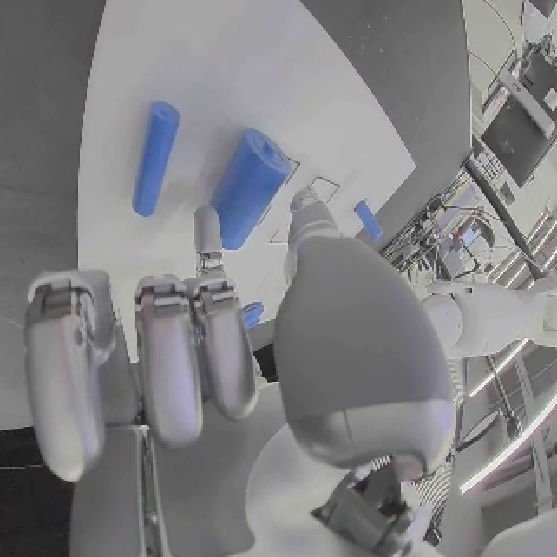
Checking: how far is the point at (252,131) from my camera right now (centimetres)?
12.4 cm.
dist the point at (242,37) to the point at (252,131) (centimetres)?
4.5 cm.
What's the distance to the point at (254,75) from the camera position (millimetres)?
104 mm.
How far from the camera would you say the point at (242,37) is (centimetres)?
8.6 cm.
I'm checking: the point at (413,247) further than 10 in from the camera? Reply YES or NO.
YES.
